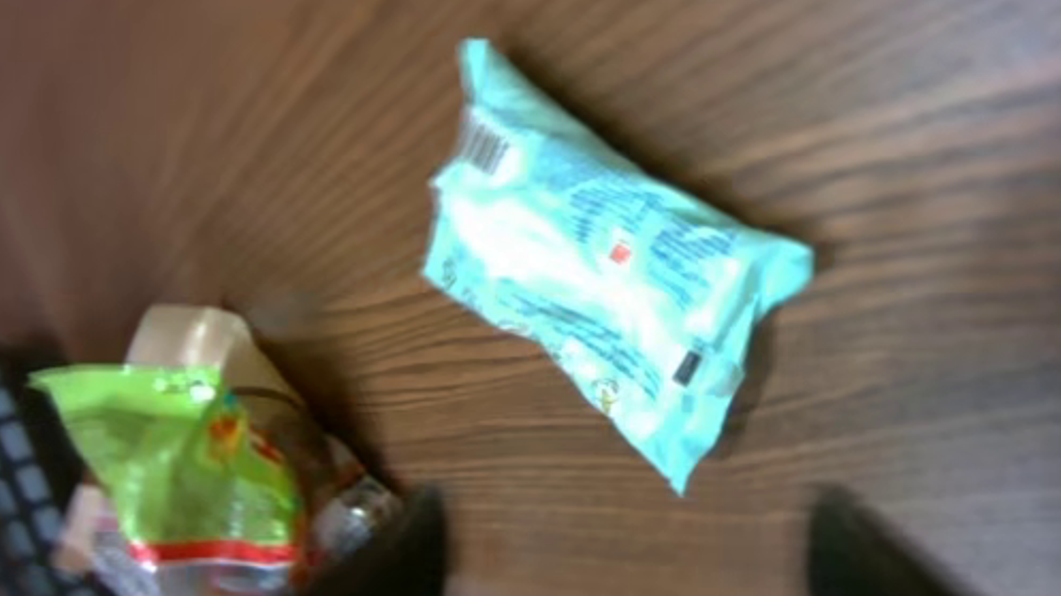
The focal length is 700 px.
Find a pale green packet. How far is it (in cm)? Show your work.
Location: (590, 257)
Edge pixels: (439, 175), (741, 368)
Apparent span = √((741 - 439)² + (368 - 175)²) = 358 px
Actual span ≈ 11.0 cm
Depth = focal length · actual span / apparent span = 700 · 11.0 / 358 = 21.5 cm
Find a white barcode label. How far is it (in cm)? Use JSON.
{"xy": [485, 148], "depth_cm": 20.6}
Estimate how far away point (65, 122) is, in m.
0.46
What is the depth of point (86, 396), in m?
0.32
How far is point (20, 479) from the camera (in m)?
0.55
